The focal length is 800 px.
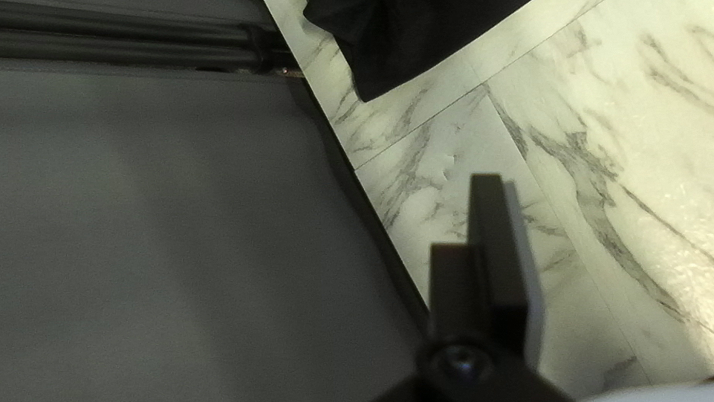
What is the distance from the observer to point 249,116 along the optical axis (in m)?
0.749

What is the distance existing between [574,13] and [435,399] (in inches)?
24.12

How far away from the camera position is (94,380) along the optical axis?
1.625ft

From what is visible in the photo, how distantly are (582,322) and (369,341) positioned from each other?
187 millimetres

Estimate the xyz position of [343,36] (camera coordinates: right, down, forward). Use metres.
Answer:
(-0.012, -0.152, 0.747)

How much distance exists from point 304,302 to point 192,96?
0.202 meters

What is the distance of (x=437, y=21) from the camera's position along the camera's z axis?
2.314ft

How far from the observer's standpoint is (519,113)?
69.0 cm

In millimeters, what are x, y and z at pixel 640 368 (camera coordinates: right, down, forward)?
(237, 140, 656)

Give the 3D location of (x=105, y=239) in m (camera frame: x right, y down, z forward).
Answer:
(-0.170, 0.026, 0.556)

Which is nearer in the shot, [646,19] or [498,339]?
[498,339]

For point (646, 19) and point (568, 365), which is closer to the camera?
point (646, 19)

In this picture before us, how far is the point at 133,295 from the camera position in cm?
55.0

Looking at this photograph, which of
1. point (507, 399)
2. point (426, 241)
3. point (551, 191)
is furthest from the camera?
point (426, 241)

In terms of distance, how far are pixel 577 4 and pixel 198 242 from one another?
0.361 m

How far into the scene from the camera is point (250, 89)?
0.773 m

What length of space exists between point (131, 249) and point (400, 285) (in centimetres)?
28.8

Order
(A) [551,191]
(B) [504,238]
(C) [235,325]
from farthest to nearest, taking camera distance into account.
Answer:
(A) [551,191] → (C) [235,325] → (B) [504,238]

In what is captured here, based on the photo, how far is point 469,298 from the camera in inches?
4.70

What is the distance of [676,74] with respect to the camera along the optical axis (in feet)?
2.035

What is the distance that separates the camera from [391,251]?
2.536ft

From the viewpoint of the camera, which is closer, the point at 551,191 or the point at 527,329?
the point at 527,329

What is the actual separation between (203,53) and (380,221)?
0.226m
